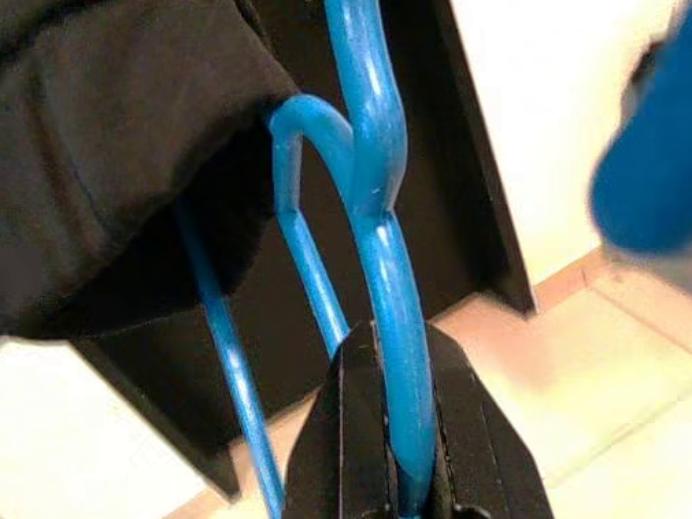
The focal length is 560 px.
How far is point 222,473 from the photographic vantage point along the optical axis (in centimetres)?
108.9

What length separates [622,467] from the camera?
0.896 metres

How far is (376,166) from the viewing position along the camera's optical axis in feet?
0.225

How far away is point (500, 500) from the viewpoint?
6.6 centimetres

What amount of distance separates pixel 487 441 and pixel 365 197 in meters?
0.036

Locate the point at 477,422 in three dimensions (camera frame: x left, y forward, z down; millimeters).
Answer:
(-18, 76, 22)

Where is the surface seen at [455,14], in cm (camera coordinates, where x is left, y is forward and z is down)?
(-18.3, 92.8, -40.9)

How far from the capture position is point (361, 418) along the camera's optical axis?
7.4 centimetres

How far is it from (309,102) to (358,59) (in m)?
0.032

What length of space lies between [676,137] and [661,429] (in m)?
0.988

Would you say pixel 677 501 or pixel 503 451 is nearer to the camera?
pixel 503 451

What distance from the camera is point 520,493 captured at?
67 millimetres

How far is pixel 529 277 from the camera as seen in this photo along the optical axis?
1.164 meters

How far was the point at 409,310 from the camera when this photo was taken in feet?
0.234

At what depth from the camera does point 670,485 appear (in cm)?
85.1

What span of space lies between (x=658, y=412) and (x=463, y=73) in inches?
26.40

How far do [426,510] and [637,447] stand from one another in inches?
39.42

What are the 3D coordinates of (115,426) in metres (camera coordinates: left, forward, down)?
(0.394, 0.948, 0.286)

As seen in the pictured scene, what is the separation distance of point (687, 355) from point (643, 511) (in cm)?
30.5

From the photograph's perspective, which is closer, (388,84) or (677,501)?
(388,84)

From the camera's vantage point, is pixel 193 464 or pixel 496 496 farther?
pixel 193 464
